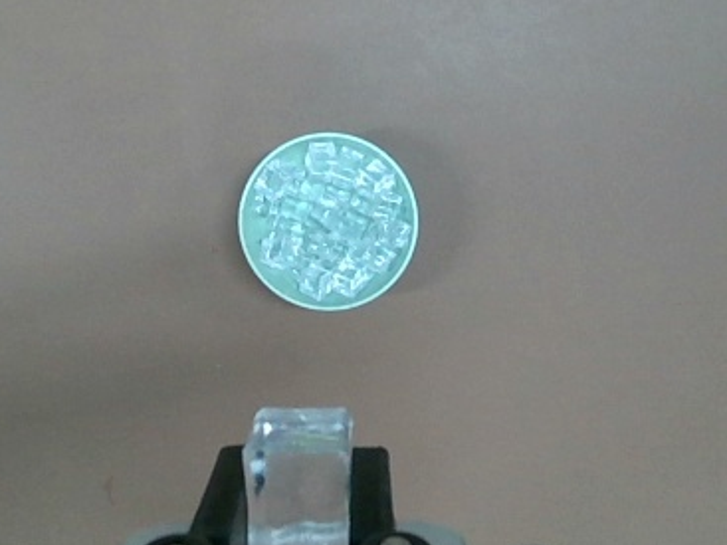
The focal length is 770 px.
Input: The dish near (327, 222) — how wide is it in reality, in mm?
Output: Roughly 135 millimetres
